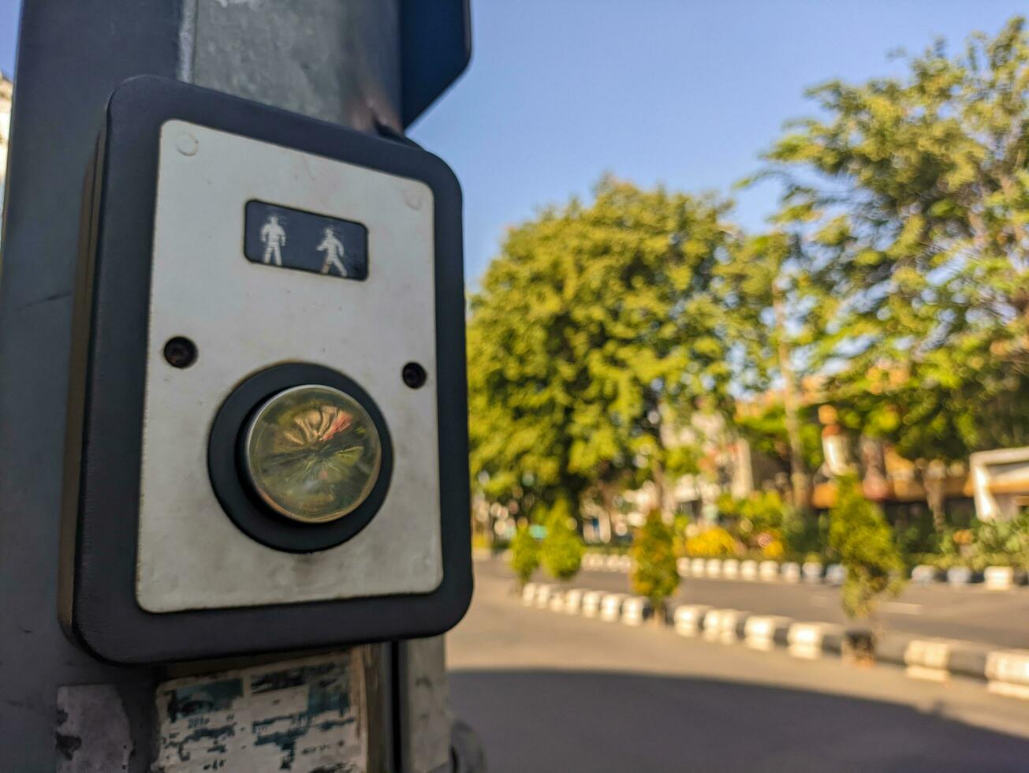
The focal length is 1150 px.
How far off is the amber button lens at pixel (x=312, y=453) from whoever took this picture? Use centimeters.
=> approx. 44.3 centimeters
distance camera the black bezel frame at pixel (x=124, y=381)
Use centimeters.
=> approx. 43.3 centimeters
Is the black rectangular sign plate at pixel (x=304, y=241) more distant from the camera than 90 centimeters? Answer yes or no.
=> no
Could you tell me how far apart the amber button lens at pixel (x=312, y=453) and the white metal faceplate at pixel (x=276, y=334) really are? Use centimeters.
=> approx. 5.3 centimeters
